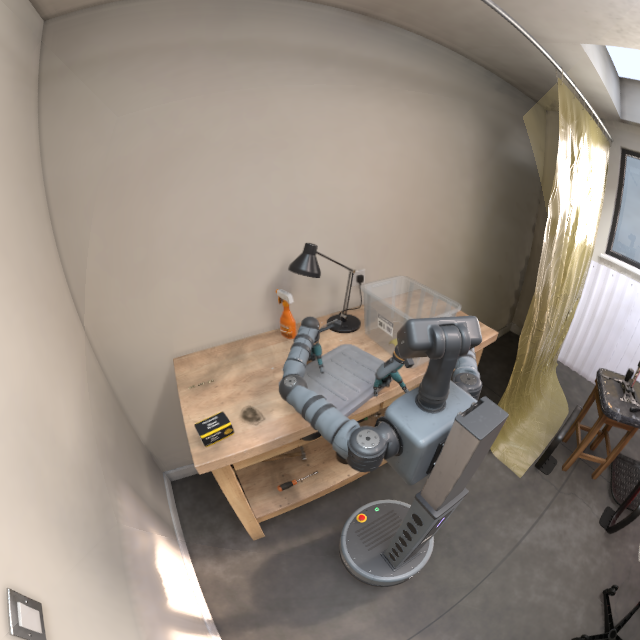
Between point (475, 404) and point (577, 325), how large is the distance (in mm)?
2710

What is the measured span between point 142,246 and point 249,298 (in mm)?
527

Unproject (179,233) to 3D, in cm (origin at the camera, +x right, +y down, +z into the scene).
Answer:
(-54.6, -33.6, 104.5)

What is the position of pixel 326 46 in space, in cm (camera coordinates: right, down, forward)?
(2.8, -118.7, 91.9)

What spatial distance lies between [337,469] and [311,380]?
66.3cm

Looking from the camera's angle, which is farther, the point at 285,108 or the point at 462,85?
the point at 462,85

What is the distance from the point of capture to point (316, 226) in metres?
1.323

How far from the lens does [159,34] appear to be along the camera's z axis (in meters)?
0.620

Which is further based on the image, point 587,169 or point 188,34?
point 587,169

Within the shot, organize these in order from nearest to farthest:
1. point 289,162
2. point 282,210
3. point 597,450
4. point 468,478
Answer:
point 468,478 < point 289,162 < point 282,210 < point 597,450

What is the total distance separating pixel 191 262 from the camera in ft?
3.677

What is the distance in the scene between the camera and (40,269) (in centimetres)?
65.5

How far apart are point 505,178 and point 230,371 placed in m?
2.338

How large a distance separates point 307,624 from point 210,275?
166.8 cm

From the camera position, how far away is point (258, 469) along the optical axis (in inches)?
56.55

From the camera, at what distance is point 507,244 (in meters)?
2.221

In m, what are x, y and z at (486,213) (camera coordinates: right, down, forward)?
(1.236, -0.791, 1.894)

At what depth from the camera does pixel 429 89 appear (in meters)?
1.230

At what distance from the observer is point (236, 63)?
2.689 feet

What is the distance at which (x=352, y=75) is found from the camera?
1037mm

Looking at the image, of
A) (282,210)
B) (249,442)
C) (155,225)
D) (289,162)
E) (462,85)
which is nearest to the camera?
(249,442)

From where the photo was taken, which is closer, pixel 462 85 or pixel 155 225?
pixel 155 225

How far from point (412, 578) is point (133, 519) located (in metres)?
1.304
